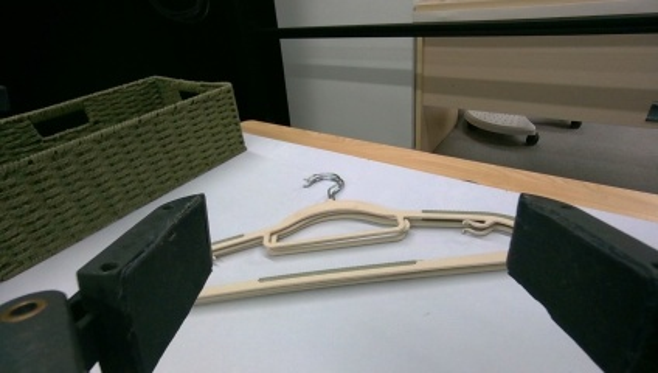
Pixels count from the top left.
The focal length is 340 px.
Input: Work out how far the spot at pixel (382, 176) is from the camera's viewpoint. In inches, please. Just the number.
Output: 19.0
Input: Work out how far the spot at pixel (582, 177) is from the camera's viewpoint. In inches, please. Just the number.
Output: 57.0
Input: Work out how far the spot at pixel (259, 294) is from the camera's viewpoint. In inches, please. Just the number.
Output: 12.6
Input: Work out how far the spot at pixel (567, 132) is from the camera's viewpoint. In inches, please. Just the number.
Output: 71.8
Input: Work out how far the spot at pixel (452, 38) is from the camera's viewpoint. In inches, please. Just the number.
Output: 53.3
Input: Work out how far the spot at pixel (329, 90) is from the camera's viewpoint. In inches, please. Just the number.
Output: 69.4
